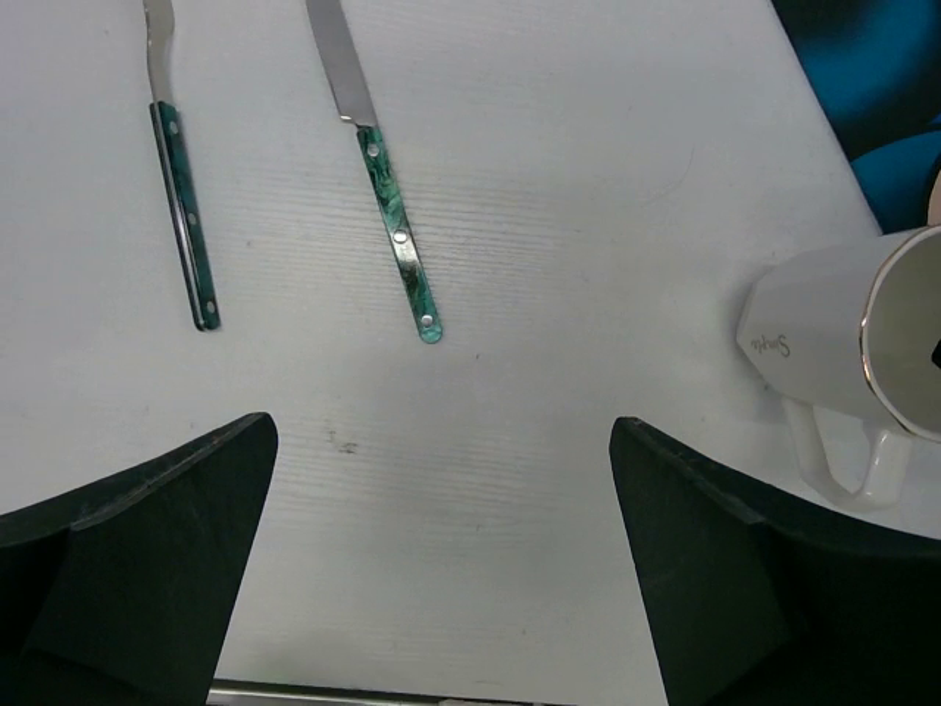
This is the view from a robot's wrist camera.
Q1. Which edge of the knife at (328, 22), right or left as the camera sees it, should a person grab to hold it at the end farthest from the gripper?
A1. Left

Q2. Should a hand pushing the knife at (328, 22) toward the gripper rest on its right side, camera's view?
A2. No

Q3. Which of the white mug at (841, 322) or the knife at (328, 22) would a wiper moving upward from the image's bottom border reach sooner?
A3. The white mug

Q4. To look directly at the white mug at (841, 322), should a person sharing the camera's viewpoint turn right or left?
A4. Right

